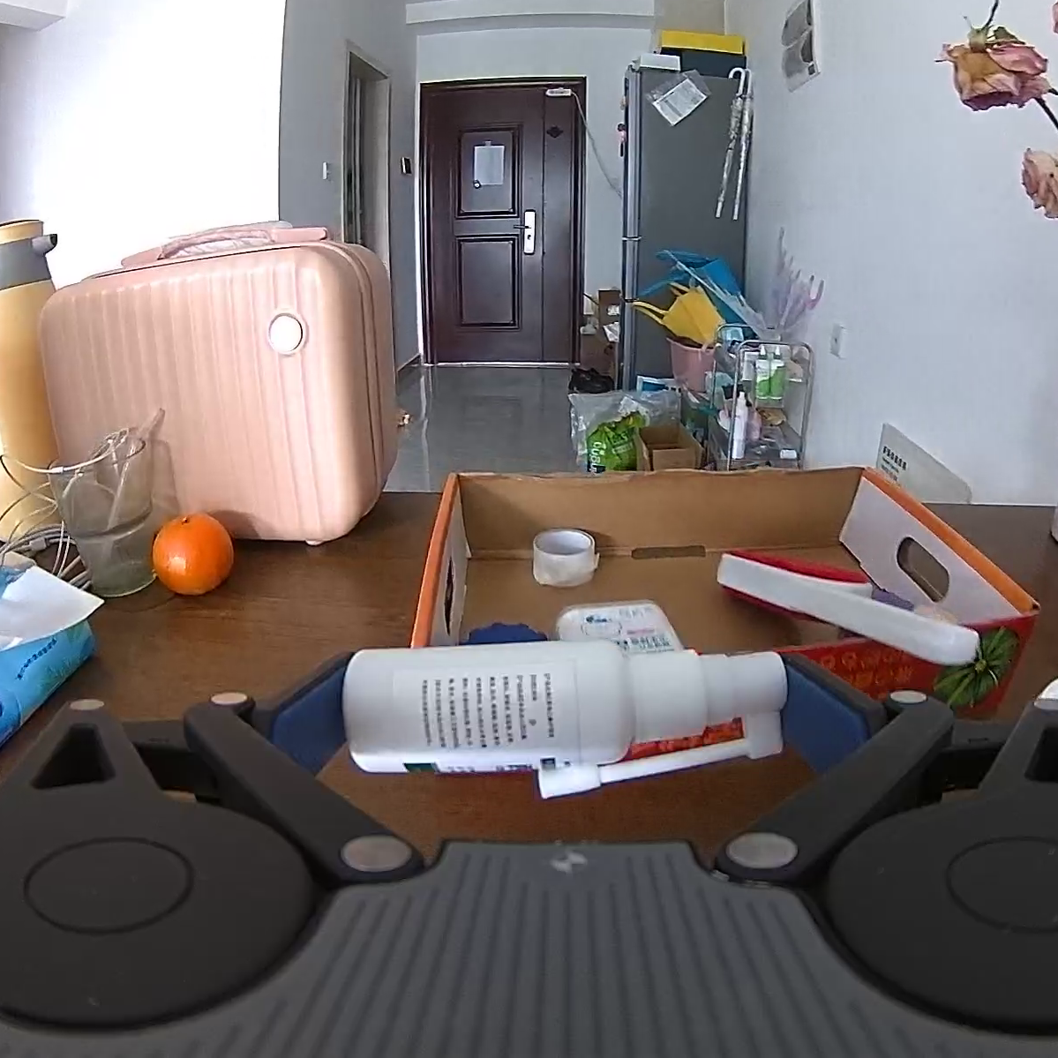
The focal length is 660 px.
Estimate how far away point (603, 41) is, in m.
3.796
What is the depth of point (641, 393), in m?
2.822
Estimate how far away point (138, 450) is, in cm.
43.2
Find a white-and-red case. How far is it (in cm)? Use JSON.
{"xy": [841, 609], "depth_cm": 30.6}
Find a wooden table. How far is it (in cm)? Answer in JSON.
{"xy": [294, 618], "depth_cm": 41.6}
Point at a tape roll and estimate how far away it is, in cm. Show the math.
Pixel: (565, 556)
Endpoints: (531, 558), (598, 558)
Size in the image = 598 - 531 = 67 px
Physical size ≈ 4.7 cm
Distance = focal length · physical size / size in the image = 660 · 4.7 / 67 = 46.3 cm
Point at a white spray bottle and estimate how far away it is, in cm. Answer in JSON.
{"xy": [523, 710], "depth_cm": 11.8}
